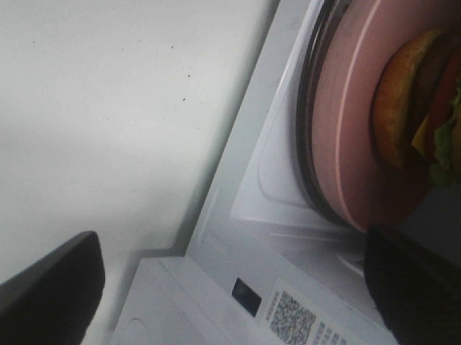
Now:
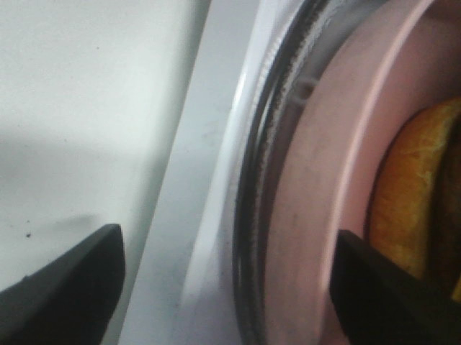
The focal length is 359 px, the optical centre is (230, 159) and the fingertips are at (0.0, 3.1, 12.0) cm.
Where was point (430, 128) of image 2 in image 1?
[418, 41]
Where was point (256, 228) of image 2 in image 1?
[312, 75]
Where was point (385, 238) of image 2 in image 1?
[382, 105]
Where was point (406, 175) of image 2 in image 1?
[400, 67]
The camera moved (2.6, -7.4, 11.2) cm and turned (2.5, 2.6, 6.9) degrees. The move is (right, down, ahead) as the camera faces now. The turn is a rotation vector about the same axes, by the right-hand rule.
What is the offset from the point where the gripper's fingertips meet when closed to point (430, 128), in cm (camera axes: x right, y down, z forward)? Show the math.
Match in image 1: (418, 41)
Lens distortion: small
Corrected for the turn = (418, 41) rotated by (-2.5, -2.6, -6.9) degrees = (381, 41)
Shift in y = 41 − 128 = -87 px
Pixels from centre = 41 − 159 = -118 px
Depth = (focal length × move down − pixels from centre × move ahead) / shift = (359 × (-7.4) − (-118) × 11.2) / (-87) = (-2656.6 − (-1321.6)) / (-87) = -1335 / (-87) = 15.3 cm
Right of the camera = (x − centre x) × depth / focal length = (430 − 230) × 15.3 / 359 = 8.5 cm
Down from the camera = (y − centre y) × depth / focal length = (128 − 159) × 15.3 / 359 = -1.3 cm
Offset = (right, down, depth) − fingertips = (8.5, -1.3, 15.3) − (0.0, 3.1, 12.0) = (8.5, -4.4, 3.3) cm
Between the fingers? no
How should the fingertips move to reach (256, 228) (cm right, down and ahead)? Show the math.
Match in image 1: (312, 75)
Lens distortion: small
Corrected for the turn = (312, 75) rotated by (-2.5, -2.6, -6.9) degrees = (285, 84)
Shift in y = 84 − 228 = -144 px
Pixels from centre = 84 − 159 = -75 px
Depth = (focal length × move down − pixels from centre × move ahead) / shift = (359 × (-7.4) − (-75) × 11.2) / (-144) = (-2656.6 − (-840)) / (-144) = -1816.6 / (-144) = 12.6 cm
Right of the camera = (x − centre x) × depth / focal length = (256 − 230) × 12.6 / 359 = 0.9 cm
Down from the camera = (y − centre y) × depth / focal length = (228 − 159) × 12.6 / 359 = 2.4 cm
Offset = (right, down, depth) − fingertips = (0.9, 2.4, 12.6) − (0.0, 3.1, 12.0) = (0.9, -0.7, 0.6) cm
Between the fingers? maybe
